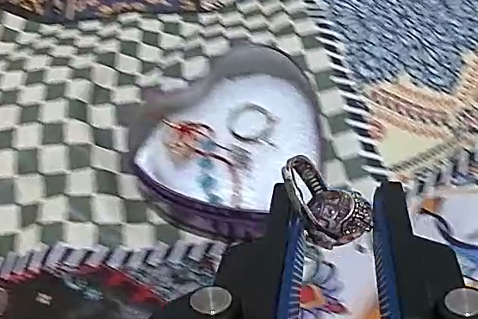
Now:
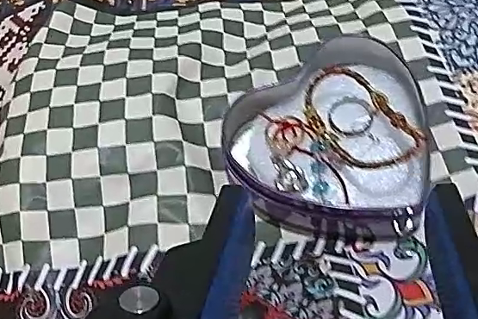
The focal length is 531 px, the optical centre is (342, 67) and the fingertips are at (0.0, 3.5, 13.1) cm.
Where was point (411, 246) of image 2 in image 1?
[306, 251]
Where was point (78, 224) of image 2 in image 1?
out of view
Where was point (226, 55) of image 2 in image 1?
[140, 64]
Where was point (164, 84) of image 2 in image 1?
[79, 90]
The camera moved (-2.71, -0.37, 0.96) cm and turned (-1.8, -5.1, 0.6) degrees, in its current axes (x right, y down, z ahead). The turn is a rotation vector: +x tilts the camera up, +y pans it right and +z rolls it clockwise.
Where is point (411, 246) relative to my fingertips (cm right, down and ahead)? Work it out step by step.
In image 1: (306, 251)
Lens distortion: too large to triangulate
Depth ≈ 24.2 cm
Right of the camera ≈ 3.3 cm
Down from the camera ≈ 8.6 cm
From the fingertips = (right, down, depth) - fingertips = (3.3, 8.6, 24.2) - (0.0, 3.5, 13.1) = (3.3, 5.1, 11.1) cm
Is that point where the fingertips would close? no
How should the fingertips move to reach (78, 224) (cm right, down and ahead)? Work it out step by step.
In image 1: out of view, so can't triangulate
Depth ≈ 22.9 cm
Right of the camera ≈ -12.9 cm
Down from the camera ≈ 7.7 cm
From the fingertips = (right, down, depth) - fingertips = (-12.9, 7.7, 22.9) - (0.0, 3.5, 13.1) = (-12.9, 4.2, 9.8) cm
Is that point where the fingertips would close? no
